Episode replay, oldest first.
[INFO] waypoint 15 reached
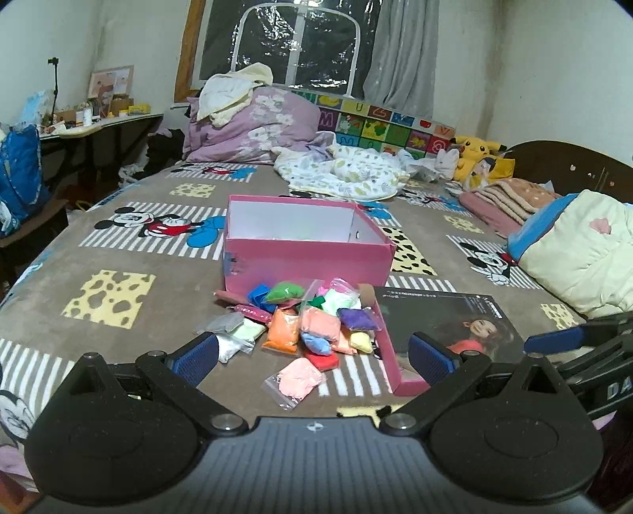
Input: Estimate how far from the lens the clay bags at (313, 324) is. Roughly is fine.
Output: The photo places the clay bags at (313, 324) at a depth of 39cm.
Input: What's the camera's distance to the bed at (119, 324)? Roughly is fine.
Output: The range from the camera to the bed at (119, 324) is 36cm.
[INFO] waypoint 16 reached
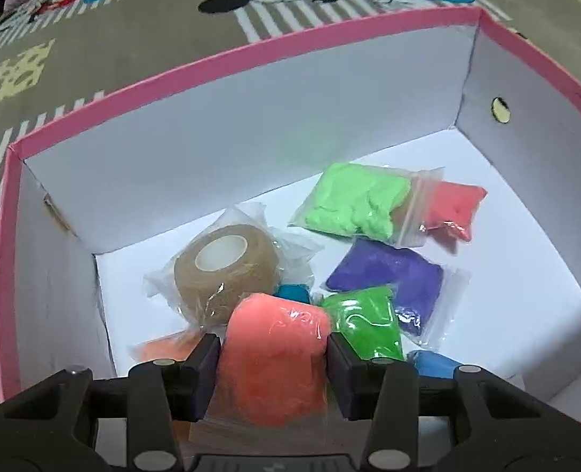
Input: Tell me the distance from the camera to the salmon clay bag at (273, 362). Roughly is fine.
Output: From where the picture was taken, the salmon clay bag at (273, 362) is about 14cm away.
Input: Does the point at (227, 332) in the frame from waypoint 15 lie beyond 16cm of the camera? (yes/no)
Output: Yes
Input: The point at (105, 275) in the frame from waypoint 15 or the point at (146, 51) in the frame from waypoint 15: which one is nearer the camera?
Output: The nearer to the camera, of the point at (105, 275) in the frame from waypoint 15 and the point at (146, 51) in the frame from waypoint 15, is the point at (105, 275) in the frame from waypoint 15.
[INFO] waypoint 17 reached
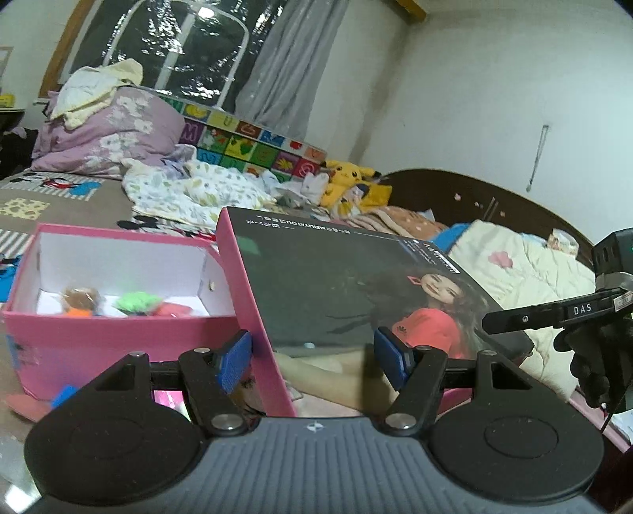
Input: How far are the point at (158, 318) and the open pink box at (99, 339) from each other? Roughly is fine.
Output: The estimated distance from the open pink box at (99, 339) to the point at (158, 318) is 6cm.
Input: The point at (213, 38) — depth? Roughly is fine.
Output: The estimated depth of the point at (213, 38) from the camera is 132cm.
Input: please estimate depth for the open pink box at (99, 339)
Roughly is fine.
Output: The camera depth at the open pink box at (99, 339) is 20cm.
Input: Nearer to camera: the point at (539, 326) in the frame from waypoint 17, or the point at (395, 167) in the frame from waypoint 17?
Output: In the comparison between the point at (539, 326) in the frame from waypoint 17 and the point at (395, 167) in the frame from waypoint 17, the closer to the camera is the point at (539, 326) in the frame from waypoint 17.
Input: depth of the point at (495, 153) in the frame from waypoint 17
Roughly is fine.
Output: The camera sees the point at (495, 153) in the frame from waypoint 17 at a depth of 132cm.
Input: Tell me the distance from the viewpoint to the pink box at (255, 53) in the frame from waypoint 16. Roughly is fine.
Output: From the lens, the pink box at (255, 53) in the frame from waypoint 16 is about 18cm away.
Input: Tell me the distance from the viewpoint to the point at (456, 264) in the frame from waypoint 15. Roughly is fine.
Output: Measured from the camera, the point at (456, 264) in the frame from waypoint 15 is 73cm away.
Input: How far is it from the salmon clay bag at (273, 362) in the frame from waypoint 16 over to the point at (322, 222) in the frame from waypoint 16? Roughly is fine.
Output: The estimated distance from the point at (322, 222) in the frame from waypoint 16 to the salmon clay bag at (273, 362) in the frame from waypoint 16 is 10cm.
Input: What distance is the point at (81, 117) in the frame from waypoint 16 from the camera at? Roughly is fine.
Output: The distance between the camera and the point at (81, 117) in the frame from waypoint 16 comes out to 17cm.
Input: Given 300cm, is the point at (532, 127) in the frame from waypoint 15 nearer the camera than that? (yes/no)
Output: Yes
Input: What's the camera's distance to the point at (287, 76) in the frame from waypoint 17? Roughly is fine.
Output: From the lens, the point at (287, 76) in the frame from waypoint 17 is about 158cm away.
